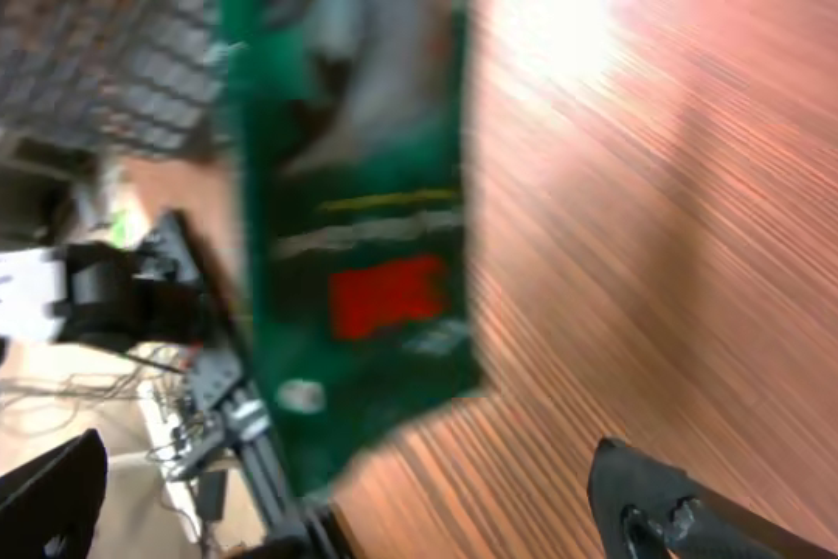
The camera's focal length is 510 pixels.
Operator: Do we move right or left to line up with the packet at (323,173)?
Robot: Left.
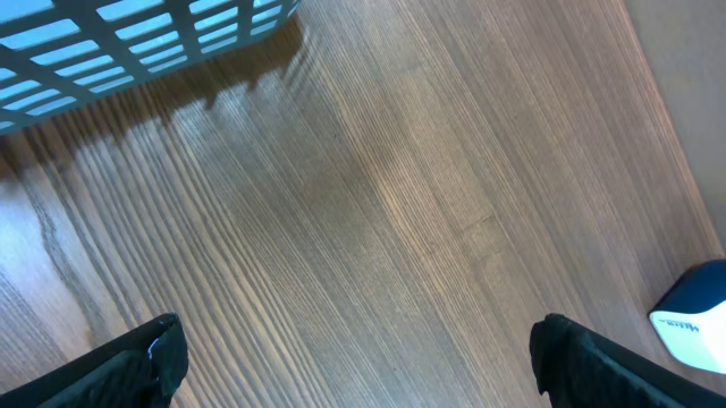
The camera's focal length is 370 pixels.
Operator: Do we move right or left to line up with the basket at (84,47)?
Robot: Left.
